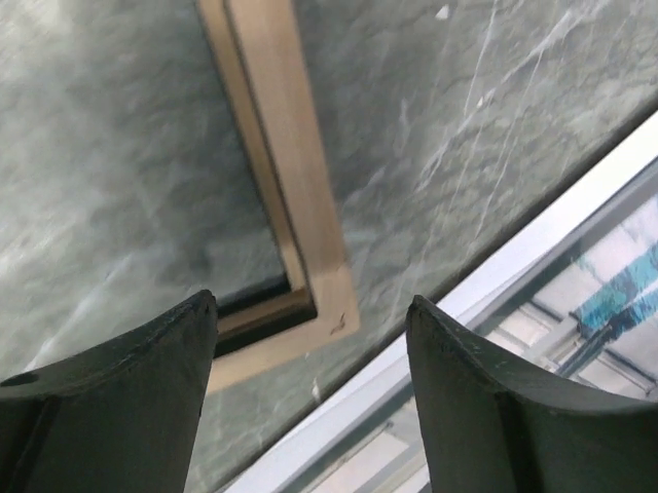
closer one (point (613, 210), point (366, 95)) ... point (366, 95)
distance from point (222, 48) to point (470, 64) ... 8.3 centimeters
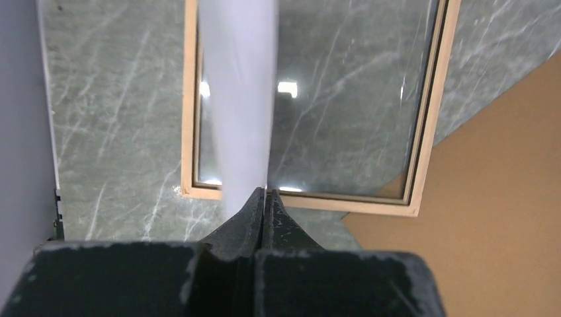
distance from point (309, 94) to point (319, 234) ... 21.3 centimeters
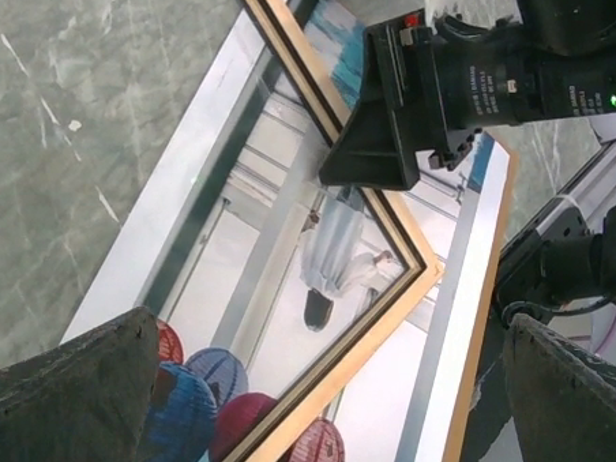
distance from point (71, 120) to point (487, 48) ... 24.6 centimeters
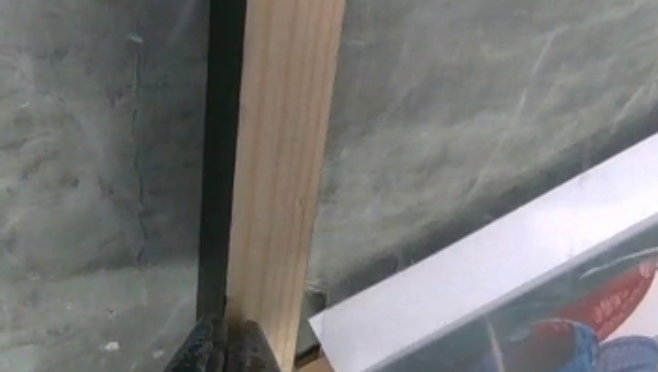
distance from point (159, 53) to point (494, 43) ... 6.5 centimeters
